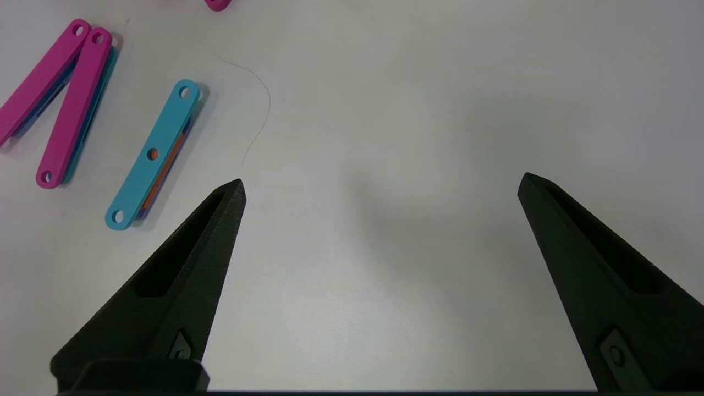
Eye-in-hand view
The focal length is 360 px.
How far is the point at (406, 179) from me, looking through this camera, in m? Around 0.239m.
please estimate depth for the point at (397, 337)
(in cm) Around 22.5cm.
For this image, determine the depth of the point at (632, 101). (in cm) Around 22.6cm.
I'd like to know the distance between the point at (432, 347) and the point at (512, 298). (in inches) Around 2.3in.
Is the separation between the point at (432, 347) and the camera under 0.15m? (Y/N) N.
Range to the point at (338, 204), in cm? Around 24.2cm.
